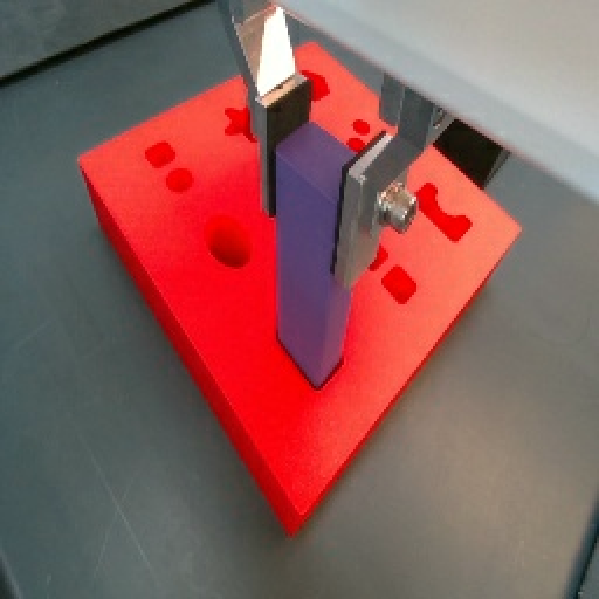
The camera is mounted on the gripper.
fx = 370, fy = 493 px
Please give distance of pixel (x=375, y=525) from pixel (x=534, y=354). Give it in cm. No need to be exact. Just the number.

17

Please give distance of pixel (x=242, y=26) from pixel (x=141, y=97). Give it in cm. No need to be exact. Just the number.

29

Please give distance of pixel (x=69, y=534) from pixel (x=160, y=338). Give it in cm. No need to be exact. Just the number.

10

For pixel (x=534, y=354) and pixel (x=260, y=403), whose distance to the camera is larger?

pixel (x=534, y=354)

